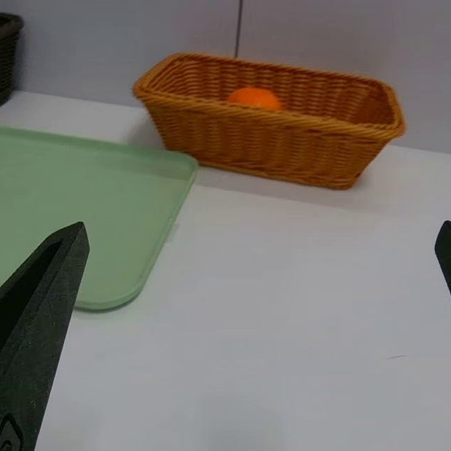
Operator: How much length does the tan basket at pixel [312, 143] have, in meters? Digits only.
Robot: 0.255
Operator: Depth of the tan basket at pixel [312, 143] from the viewer, in meters? Digits only.
Robot: 0.472
